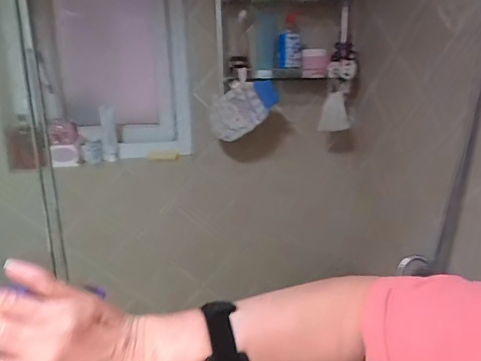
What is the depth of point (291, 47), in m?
1.100
